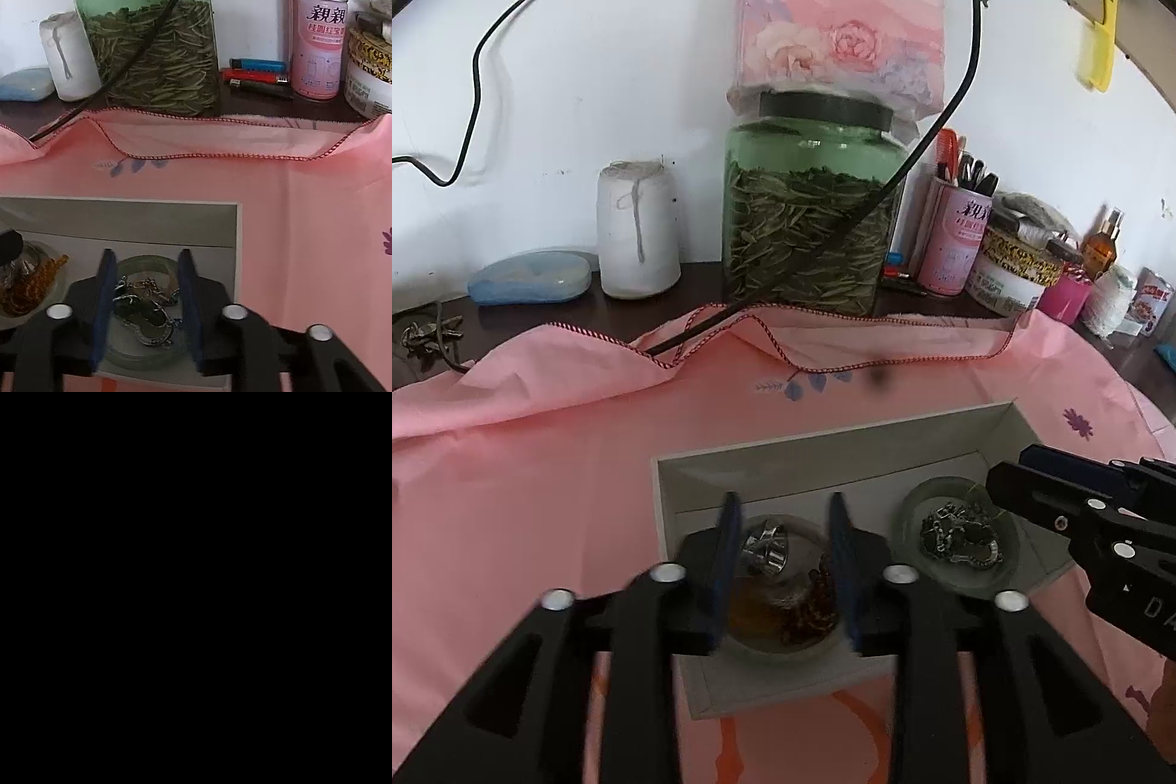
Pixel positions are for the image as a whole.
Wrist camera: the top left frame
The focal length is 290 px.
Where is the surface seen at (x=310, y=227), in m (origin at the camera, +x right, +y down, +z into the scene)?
(0.080, 0.022, 0.186)

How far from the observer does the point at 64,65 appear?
0.296m

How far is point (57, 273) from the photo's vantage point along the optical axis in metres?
0.168

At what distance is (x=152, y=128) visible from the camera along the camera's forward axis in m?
0.244

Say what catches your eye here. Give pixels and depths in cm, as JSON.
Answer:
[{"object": "shallow white box", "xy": [111, 212], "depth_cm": 16.4}, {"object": "pink cloth", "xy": [357, 218], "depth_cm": 18.6}, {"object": "pink pen cup", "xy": [317, 43], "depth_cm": 24.0}]

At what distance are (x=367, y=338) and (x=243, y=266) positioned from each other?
0.095 meters

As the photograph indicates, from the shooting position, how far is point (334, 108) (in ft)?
0.922

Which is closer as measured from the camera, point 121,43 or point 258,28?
point 121,43

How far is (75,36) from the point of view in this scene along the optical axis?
281 mm

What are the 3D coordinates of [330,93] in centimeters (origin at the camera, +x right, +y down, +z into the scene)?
(15.7, -11.2, 28.3)

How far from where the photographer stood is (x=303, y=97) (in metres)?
0.296

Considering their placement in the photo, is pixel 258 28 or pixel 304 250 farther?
pixel 258 28

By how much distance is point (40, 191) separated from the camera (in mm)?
229

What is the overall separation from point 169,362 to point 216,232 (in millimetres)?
79

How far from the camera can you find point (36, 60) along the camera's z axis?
37.0 cm

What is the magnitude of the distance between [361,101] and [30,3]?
45.0cm

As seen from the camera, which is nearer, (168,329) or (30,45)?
(168,329)

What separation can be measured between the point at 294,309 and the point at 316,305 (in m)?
0.014
